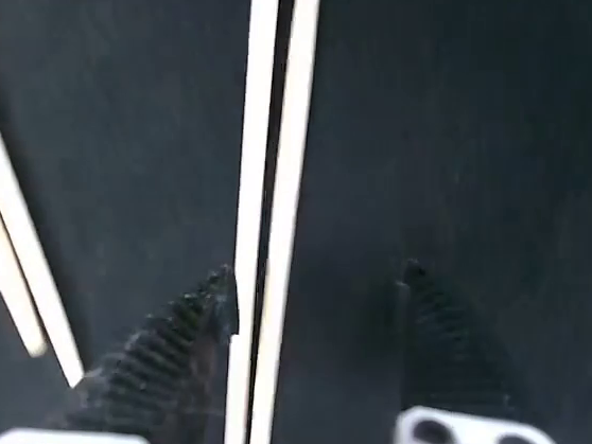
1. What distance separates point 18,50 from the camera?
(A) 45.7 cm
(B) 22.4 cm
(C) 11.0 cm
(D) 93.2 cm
(C) 11.0 cm
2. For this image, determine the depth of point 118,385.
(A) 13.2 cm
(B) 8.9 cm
(B) 8.9 cm
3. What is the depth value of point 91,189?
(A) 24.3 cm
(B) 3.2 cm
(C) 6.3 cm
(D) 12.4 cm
(D) 12.4 cm
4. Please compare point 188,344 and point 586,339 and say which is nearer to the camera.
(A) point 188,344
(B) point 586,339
(A) point 188,344
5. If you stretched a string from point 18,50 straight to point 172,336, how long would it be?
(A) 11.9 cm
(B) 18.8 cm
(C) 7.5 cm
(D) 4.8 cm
(C) 7.5 cm
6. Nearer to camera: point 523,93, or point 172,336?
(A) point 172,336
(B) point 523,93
(A) point 172,336
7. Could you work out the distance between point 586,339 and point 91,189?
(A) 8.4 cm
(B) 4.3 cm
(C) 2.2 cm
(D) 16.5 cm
(D) 16.5 cm
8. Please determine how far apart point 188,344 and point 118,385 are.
1.7 cm.
